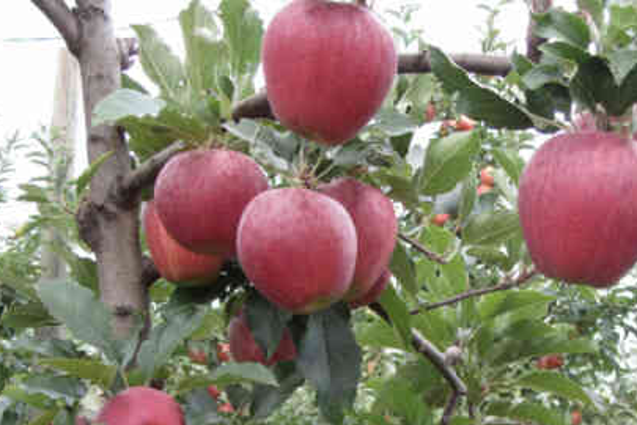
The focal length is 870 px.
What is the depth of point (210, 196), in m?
0.73
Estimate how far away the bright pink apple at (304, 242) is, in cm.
68.7
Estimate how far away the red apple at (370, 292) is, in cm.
83.9
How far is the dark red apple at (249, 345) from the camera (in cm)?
85.9
